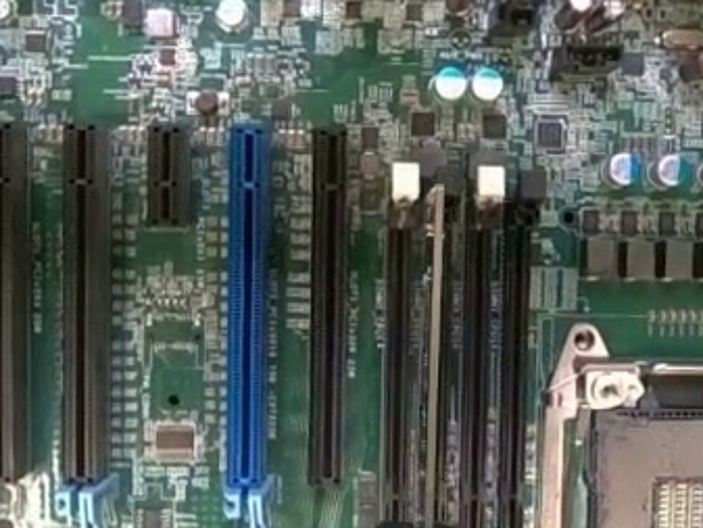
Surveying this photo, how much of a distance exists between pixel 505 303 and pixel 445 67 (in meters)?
0.063

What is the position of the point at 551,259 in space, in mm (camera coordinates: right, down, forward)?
(53, -1, 216)

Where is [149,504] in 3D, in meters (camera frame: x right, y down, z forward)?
(-0.053, 0.063, 0.213)

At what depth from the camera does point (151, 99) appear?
0.213 m

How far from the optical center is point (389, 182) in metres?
0.214

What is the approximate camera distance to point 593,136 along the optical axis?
0.710ft

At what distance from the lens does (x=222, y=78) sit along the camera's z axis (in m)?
0.213

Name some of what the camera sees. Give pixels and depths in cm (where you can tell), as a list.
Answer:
- open processor socket (681, 508): 21.7 cm
- ram (434, 393)

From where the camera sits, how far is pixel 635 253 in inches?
8.32

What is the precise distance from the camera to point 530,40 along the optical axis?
0.710 feet

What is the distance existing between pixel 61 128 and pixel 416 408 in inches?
4.56

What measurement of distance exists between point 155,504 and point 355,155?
0.105 meters

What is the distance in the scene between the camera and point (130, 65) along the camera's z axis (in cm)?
21.2

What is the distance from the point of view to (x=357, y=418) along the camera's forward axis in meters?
0.215

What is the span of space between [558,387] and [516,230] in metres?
0.043
